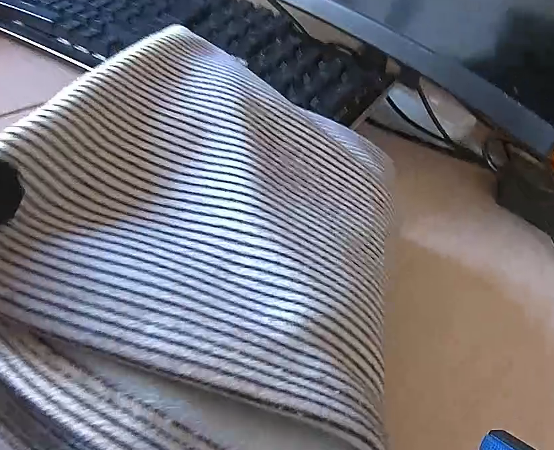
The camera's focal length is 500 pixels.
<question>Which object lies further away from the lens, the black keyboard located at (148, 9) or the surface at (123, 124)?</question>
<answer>The black keyboard located at (148, 9).</answer>
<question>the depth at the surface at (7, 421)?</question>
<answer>12.5 cm.</answer>
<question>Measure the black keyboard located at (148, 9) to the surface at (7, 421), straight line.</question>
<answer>32.3 cm.</answer>
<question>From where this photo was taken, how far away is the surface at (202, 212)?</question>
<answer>14.8 cm.</answer>
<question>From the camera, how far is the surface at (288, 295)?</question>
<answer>13.2 cm.</answer>
